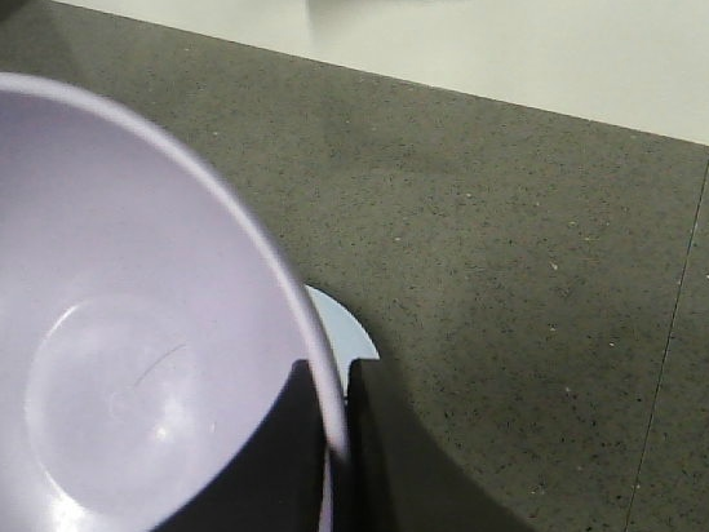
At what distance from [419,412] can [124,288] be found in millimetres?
318

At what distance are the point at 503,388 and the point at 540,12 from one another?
338 millimetres

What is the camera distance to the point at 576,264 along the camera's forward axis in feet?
1.679

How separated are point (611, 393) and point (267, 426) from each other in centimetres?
40.3

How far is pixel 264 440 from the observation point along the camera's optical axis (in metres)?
0.087

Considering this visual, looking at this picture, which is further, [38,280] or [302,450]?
[38,280]

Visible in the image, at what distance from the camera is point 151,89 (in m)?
0.708

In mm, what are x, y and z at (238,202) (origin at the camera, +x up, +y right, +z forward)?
(11, -21, 111)

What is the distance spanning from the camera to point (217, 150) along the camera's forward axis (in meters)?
0.634

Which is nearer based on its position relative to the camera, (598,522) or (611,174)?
(598,522)

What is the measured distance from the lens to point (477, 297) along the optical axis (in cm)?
49.9

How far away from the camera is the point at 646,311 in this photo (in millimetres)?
479

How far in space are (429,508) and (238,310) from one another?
83mm

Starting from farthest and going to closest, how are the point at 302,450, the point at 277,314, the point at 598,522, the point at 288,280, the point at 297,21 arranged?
the point at 297,21
the point at 598,522
the point at 277,314
the point at 288,280
the point at 302,450

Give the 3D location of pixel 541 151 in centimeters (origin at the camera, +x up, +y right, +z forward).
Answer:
(10.7, 17.4, 59.6)

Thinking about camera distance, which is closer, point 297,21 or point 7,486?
point 7,486

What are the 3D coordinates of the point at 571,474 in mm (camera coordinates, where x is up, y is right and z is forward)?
(-131, 136, 410)

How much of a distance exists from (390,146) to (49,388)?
1.618 feet

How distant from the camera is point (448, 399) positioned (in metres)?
0.447

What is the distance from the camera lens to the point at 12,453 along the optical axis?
15.9 cm

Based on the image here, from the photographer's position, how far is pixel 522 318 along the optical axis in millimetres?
484

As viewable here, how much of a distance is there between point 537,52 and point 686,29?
12.2cm

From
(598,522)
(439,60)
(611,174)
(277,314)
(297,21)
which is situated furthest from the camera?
(297,21)
